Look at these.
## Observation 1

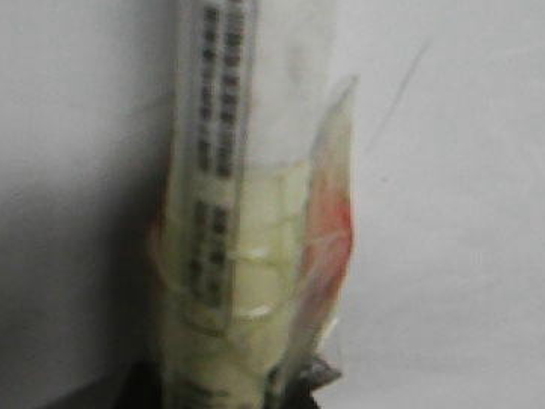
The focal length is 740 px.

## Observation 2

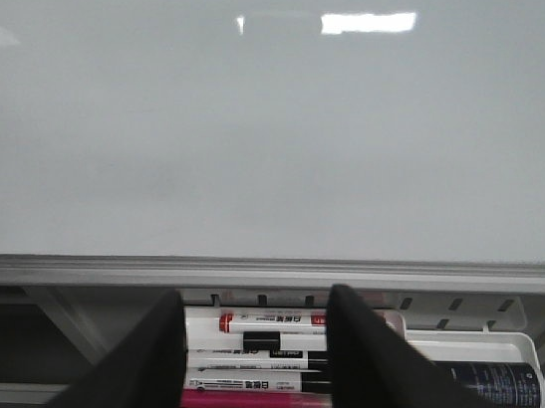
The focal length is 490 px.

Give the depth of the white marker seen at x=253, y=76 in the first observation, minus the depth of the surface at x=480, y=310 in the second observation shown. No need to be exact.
-356 millimeters
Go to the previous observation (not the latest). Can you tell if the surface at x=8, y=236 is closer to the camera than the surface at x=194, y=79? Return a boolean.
False
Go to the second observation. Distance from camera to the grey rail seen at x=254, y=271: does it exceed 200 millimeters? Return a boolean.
True
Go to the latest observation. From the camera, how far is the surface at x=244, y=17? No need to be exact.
229 millimeters
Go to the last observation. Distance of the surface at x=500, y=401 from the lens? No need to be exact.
409 millimeters
